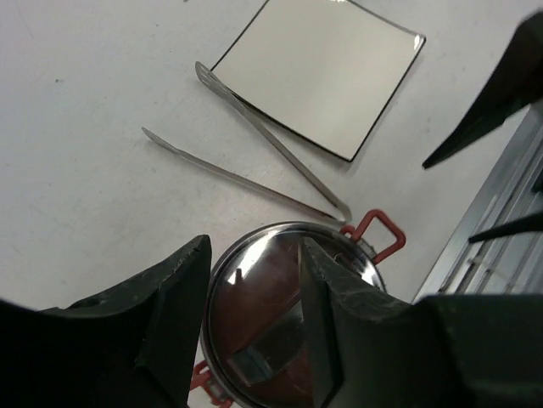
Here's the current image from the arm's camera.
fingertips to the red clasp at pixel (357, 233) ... 14.2 centimetres
